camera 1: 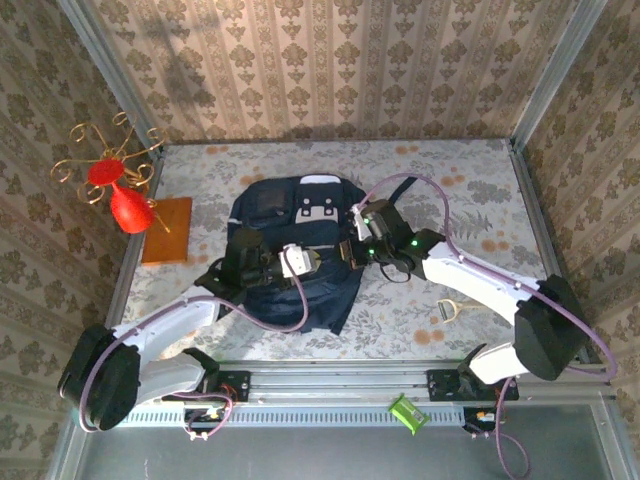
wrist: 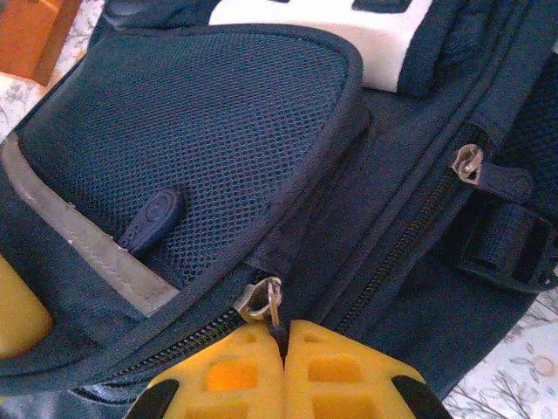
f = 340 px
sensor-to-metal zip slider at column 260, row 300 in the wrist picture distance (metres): 0.080
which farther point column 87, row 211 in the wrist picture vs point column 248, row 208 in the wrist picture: point column 87, row 211 in the wrist picture
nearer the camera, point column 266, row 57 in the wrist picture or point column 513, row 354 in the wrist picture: point column 266, row 57 in the wrist picture
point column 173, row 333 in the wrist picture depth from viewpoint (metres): 0.079
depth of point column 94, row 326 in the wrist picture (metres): 0.088
